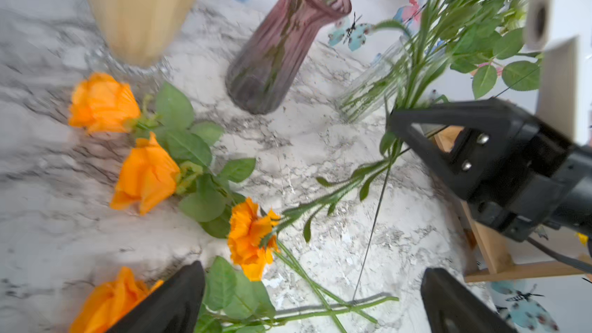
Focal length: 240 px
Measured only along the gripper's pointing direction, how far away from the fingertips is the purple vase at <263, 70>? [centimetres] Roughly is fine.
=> about 29 cm
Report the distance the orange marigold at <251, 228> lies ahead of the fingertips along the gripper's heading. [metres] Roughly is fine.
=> about 0.09 m
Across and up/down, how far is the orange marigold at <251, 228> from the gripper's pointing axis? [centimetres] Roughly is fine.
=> left by 5 cm, down by 7 cm
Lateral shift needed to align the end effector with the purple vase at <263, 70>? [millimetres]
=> left by 70 mm
